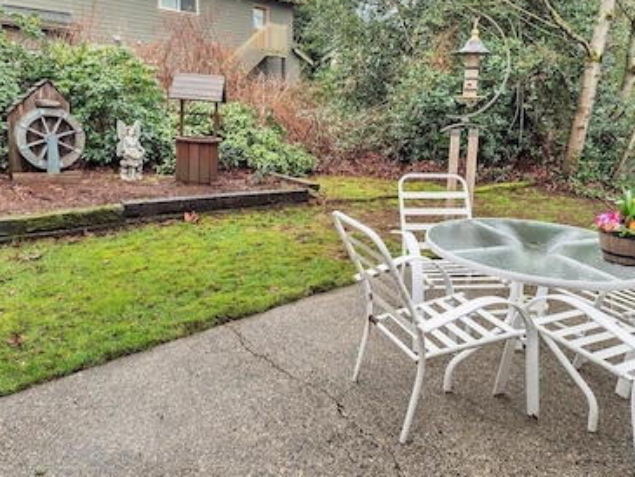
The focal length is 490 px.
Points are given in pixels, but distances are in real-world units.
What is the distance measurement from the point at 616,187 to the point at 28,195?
8151 mm

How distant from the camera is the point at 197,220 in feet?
16.5

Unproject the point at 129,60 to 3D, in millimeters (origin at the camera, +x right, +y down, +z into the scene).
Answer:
(-2658, -2536, 6660)

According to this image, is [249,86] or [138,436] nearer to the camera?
[138,436]

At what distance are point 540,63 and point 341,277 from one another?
5.80 metres

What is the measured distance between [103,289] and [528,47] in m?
7.04

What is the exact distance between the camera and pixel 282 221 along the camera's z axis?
17.1ft

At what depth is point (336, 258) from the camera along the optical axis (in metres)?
4.16

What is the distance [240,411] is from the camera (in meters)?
2.21

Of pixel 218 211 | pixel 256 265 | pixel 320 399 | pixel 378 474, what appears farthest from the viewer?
pixel 218 211

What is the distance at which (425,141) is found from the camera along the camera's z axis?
817 centimetres

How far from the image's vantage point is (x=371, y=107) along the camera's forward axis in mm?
8795

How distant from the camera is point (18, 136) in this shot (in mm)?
5401

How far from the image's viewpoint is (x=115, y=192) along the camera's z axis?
17.6ft

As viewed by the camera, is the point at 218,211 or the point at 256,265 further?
the point at 218,211

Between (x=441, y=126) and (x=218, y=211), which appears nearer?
(x=218, y=211)

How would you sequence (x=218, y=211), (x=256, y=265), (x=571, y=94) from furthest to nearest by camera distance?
1. (x=571, y=94)
2. (x=218, y=211)
3. (x=256, y=265)

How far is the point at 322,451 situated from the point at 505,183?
256 inches

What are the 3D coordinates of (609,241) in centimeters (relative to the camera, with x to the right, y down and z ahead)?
(131, 0, 220)

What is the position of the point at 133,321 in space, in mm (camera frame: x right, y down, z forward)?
(-1096, 476, 2923)

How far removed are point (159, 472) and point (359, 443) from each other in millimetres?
772

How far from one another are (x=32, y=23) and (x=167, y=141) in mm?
2367

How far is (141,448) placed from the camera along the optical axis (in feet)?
6.51
